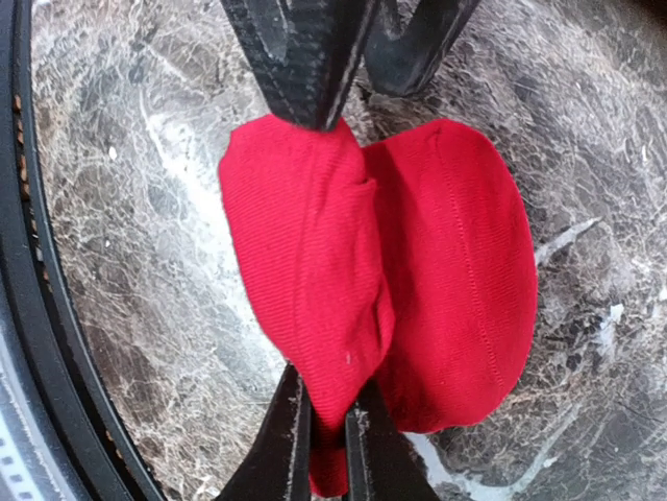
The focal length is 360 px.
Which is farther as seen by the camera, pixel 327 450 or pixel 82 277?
pixel 82 277

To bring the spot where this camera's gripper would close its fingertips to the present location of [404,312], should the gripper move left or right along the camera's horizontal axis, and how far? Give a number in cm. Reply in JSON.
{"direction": "right", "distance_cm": 1.7}

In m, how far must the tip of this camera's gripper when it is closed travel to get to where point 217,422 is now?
0.051

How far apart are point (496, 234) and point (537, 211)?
30 mm

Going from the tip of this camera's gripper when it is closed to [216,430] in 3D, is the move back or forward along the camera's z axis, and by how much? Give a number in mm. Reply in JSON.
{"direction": "forward", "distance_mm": 24}

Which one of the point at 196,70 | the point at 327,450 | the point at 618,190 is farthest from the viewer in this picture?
the point at 196,70

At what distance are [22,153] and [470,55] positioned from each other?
198mm

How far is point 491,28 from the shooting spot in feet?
0.320

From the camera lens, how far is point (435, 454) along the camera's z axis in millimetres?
95

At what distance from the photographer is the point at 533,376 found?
92mm

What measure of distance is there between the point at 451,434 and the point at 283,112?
0.100 m

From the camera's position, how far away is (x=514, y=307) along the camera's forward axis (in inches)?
3.05

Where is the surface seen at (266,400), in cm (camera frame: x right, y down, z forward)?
(-1.8, 4.6, 10.3)

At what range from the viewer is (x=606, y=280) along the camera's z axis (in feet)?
0.294

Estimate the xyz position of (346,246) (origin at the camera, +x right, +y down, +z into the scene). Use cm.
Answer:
(0.4, -0.1, 6.7)

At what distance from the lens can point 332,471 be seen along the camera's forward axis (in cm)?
6.7

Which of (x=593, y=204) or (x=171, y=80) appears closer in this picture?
(x=593, y=204)

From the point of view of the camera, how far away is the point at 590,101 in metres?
0.092

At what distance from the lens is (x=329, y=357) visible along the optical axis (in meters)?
0.064

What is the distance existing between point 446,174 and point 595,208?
61mm

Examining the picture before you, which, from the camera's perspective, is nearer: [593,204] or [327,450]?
[327,450]

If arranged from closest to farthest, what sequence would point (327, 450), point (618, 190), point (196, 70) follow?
point (327, 450)
point (618, 190)
point (196, 70)

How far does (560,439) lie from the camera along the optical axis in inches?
3.51

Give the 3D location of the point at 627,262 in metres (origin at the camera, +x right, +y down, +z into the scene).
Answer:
(0.101, 0.004, 0.088)

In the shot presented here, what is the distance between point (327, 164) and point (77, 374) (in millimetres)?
128

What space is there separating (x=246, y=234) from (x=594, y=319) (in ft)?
0.350

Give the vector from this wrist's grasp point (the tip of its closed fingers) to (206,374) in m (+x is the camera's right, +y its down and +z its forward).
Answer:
(-0.038, 0.009, 0.025)
